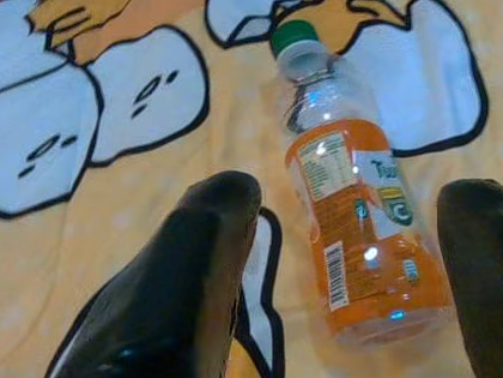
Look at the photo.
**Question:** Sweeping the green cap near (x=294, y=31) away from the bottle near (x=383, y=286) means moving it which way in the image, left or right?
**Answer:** left

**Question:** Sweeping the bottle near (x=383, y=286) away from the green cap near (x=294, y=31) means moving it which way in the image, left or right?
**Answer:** right

